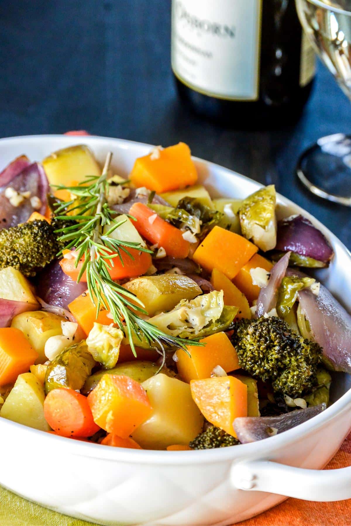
Tell me how far into the scene the orange squash chunk at column 165, row 169 sits, measured from the camera.
[1] 0.513 m
[2] 1.082 m
[3] 4.817 m
[4] 2.283 m
1

Estimate the camera's range to the red onion wedge at column 272, row 423.
[1] 0.392 m
[2] 0.726 m
1

How far is the broccoli floret at column 277, row 354 from where the picture was taken?
[1] 0.290 m
[2] 0.586 m
[3] 0.412 m
[4] 0.204 m
3

How far is the orange squash chunk at column 165, row 169 located from the broccoli floret at column 277, row 354?
[1] 0.851 m
[2] 0.472 m
[3] 0.261 m
[4] 0.145 m
4

Along the viewing direction, how far away is the orange carrot slice at column 114, row 267?
[1] 1.425 m
[2] 0.439 m
[3] 0.791 m
2

distance the orange carrot slice at column 114, row 267 and the red onion wedge at column 272, row 423
[1] 0.107 m
[2] 0.182 m
1

